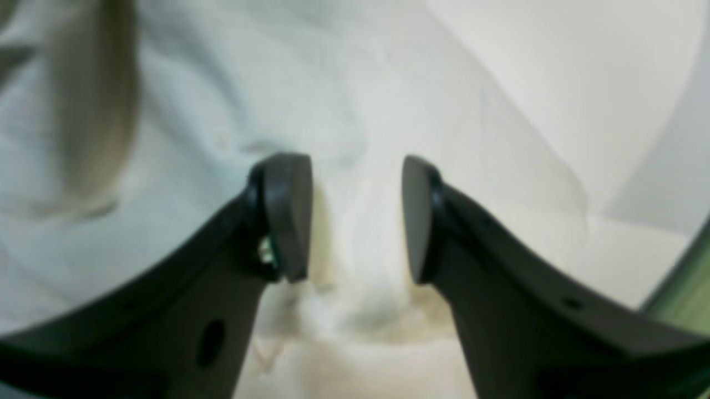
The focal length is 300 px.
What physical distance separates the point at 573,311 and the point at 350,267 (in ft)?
0.474

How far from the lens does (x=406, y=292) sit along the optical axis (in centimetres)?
20.1

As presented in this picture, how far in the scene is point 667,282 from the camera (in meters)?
0.251

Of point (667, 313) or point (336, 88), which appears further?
point (667, 313)

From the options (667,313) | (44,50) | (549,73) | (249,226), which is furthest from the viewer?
(667,313)

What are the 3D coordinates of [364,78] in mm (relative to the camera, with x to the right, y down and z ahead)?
(4, -64, 161)

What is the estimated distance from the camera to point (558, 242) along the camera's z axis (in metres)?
0.218

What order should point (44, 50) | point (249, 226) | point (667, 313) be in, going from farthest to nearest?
point (667, 313) > point (44, 50) > point (249, 226)

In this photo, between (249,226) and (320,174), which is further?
(320,174)

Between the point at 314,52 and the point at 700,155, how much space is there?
0.296 m

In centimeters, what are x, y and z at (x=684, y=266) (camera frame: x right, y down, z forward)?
(27.5, 5.6, 25.0)

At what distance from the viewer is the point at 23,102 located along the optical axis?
0.128 meters

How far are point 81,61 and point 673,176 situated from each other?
0.375m

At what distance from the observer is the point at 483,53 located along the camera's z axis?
0.170 m

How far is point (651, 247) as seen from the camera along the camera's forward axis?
0.240 m

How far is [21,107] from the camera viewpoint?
12.8 cm

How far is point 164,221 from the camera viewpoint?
15.6 centimetres

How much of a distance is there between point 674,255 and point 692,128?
0.104 metres

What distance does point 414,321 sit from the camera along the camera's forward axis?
208 millimetres

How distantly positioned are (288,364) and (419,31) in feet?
0.697

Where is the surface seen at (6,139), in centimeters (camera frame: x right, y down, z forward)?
(-15.3, -2.7, 13.0)

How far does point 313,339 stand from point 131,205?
5.08 inches
